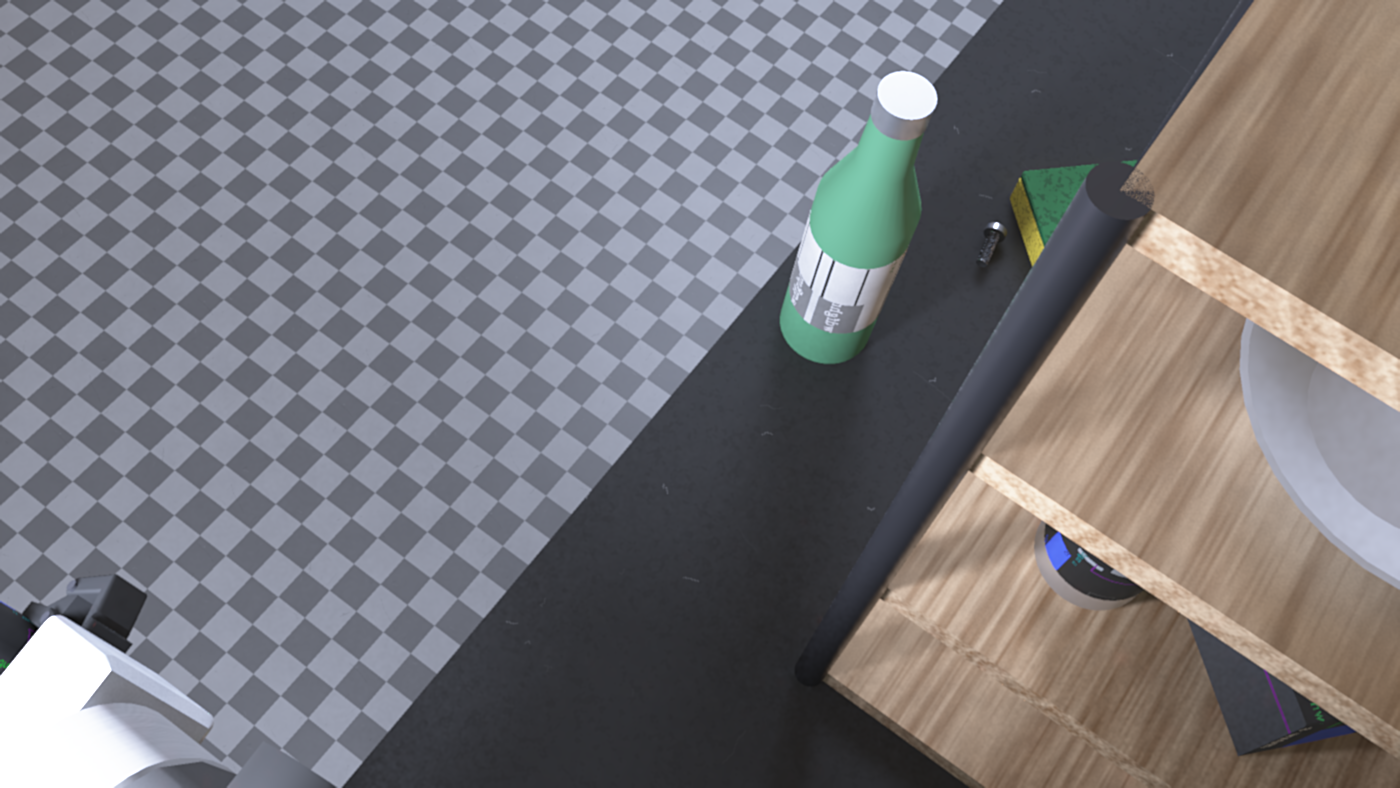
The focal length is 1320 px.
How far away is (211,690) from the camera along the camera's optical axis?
1448 mm

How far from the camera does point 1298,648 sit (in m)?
0.45

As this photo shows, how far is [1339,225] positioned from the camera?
1.116 feet

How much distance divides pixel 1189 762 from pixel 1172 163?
13.47 inches

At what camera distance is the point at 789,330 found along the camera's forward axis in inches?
33.33

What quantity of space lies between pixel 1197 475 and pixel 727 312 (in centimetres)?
126.1

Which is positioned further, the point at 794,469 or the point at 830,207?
the point at 794,469

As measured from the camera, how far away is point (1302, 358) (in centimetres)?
49.5

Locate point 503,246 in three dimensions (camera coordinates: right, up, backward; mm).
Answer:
(-258, 193, -1736)

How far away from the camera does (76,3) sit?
1847 mm

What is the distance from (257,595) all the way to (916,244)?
0.94m

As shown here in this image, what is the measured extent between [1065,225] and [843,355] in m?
0.50

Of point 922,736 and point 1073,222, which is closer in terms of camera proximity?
point 1073,222

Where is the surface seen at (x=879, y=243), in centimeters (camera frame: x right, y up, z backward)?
(9.9, 8.3, -72.9)

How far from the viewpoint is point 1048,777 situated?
2.398 feet

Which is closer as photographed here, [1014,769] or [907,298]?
[1014,769]

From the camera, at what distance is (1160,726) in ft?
1.94

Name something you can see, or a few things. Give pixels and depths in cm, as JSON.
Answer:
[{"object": "bolt", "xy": [992, 239], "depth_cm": 89.6}]
